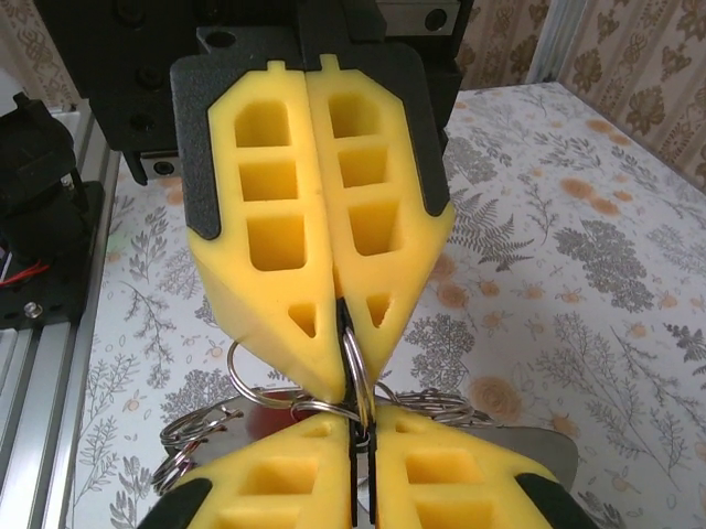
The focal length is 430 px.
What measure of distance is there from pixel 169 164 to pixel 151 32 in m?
0.046

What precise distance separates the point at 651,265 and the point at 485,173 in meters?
0.212

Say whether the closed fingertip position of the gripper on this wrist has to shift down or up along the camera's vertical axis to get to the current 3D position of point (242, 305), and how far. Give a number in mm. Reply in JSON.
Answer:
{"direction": "up", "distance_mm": 28}

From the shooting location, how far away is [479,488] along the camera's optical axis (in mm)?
61

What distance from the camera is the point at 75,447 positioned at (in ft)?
0.999

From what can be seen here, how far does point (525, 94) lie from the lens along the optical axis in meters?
0.710

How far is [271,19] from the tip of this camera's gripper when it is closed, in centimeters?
9.6

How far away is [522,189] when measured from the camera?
0.530 metres

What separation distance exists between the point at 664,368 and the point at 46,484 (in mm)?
482

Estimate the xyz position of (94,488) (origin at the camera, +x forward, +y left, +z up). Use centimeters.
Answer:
(28.6, 17.6, -15.1)

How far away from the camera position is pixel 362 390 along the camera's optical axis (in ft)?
0.252

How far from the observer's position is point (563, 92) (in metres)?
0.721

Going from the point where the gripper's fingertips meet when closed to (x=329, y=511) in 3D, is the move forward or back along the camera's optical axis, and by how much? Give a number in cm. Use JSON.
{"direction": "back", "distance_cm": 3.7}

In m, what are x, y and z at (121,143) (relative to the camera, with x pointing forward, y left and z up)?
(0.118, 0.065, 0.033)

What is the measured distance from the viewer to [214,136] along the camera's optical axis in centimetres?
8.1

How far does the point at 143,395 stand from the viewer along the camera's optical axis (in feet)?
1.091

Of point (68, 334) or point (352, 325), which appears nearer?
point (352, 325)

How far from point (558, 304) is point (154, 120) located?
391 millimetres

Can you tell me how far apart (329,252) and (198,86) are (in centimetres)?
4.2

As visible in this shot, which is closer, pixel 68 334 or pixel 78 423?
pixel 78 423

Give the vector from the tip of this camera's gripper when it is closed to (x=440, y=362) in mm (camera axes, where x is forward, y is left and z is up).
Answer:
(268, -70, -47)

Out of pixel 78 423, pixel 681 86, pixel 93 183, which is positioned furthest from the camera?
pixel 681 86

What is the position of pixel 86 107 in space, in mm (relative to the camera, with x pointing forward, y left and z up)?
(630, 399, 232)

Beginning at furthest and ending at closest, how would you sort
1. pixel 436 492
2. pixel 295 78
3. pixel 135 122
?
pixel 135 122 > pixel 295 78 > pixel 436 492

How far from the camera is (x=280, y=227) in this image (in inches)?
3.18

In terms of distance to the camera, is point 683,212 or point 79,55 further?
point 683,212

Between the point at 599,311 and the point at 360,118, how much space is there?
0.394 metres
